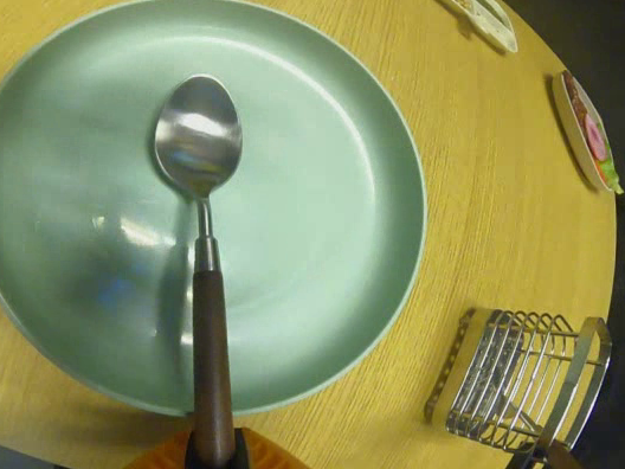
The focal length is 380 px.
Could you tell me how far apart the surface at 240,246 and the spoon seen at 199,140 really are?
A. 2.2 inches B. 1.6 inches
A
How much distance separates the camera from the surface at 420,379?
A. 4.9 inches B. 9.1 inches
B
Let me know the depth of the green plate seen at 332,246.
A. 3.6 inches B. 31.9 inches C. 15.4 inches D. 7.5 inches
D
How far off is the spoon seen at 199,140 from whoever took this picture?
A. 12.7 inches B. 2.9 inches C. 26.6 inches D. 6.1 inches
D
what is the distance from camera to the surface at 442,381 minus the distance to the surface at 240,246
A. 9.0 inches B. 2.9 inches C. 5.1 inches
B
